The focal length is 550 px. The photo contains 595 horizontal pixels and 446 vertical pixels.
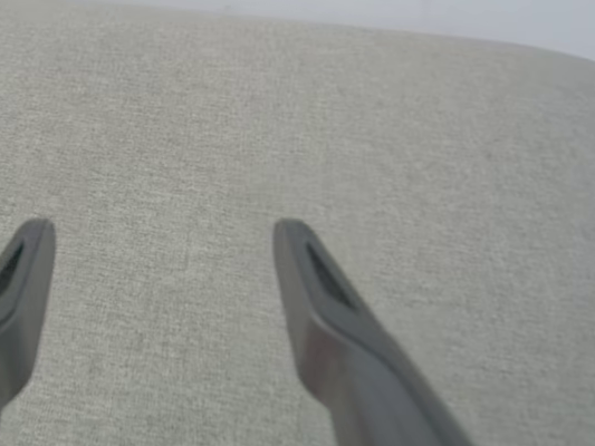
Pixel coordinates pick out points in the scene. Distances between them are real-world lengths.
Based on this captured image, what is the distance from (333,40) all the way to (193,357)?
10.66 inches

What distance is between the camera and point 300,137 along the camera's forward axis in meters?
0.321

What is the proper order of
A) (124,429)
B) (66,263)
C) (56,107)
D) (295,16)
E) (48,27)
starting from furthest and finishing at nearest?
(295,16) → (48,27) → (56,107) → (66,263) → (124,429)

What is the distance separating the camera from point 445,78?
1.289ft

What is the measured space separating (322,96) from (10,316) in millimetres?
297

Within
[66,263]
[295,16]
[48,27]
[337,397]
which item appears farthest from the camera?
[295,16]

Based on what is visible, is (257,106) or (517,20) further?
(517,20)

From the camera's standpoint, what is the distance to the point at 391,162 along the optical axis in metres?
0.322

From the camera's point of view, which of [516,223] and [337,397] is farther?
[516,223]

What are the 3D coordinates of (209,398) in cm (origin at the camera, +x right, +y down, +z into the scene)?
(-3.4, 6.9, 21.5)

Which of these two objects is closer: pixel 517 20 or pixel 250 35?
pixel 250 35

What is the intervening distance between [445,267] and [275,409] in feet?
0.370

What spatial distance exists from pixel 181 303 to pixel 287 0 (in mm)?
448

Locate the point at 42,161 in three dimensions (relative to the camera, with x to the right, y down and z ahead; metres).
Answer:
(-0.132, -0.033, 0.267)

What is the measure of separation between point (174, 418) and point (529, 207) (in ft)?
0.715

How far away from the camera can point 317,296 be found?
0.089m

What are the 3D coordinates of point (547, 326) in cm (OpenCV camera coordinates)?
(10.8, 4.6, 27.8)

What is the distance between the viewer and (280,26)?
0.416m

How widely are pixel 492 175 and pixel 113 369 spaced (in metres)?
0.231

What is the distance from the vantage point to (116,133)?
11.49 inches

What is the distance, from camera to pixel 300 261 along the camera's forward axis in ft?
0.313

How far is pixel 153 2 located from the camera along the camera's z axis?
0.578m

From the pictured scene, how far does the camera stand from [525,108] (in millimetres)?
388
